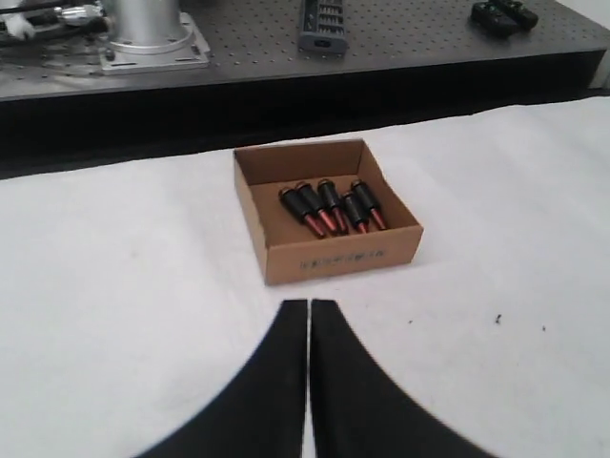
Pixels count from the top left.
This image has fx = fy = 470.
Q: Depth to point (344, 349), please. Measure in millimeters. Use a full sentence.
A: From where the picture was taken, point (344, 349) is about 90 mm away.
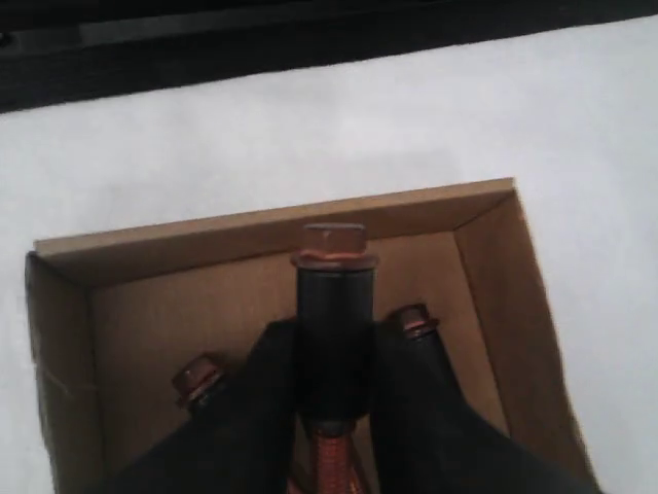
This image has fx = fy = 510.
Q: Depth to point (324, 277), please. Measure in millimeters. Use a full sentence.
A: From where the picture was taken, point (324, 277) is about 109 mm away.
